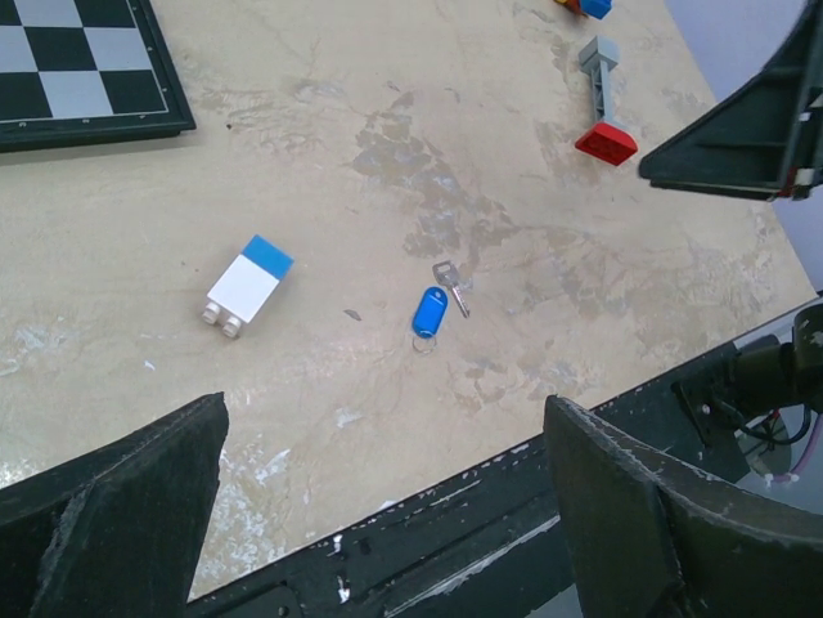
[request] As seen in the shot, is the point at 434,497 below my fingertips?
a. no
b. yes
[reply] b
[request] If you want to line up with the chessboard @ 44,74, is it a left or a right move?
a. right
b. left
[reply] b
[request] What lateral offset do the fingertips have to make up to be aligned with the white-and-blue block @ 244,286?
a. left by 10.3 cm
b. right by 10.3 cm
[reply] a
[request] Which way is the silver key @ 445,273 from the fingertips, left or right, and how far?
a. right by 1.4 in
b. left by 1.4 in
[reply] a
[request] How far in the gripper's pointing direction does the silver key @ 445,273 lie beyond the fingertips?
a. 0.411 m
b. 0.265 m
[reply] b
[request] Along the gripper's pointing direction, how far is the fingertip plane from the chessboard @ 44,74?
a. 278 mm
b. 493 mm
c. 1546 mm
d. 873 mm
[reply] a
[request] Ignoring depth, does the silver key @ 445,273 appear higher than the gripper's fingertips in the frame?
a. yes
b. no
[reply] a
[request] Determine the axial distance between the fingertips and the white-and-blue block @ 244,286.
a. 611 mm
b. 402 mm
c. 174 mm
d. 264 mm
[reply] c
